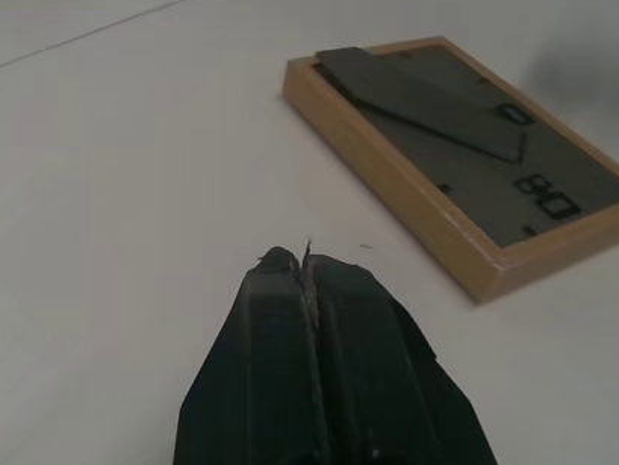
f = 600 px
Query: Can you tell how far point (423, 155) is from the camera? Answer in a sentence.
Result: The camera's distance to point (423, 155) comes out to 10 inches.
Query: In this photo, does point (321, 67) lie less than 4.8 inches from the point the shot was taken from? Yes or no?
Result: No
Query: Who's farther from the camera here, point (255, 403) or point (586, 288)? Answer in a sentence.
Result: When point (255, 403) and point (586, 288) are compared by camera distance, the farther is point (586, 288).
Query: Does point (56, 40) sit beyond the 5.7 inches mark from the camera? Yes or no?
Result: Yes
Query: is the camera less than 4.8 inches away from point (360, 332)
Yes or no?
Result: Yes
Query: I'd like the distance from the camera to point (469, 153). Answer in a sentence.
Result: In camera coordinates, point (469, 153) has a depth of 11 inches.
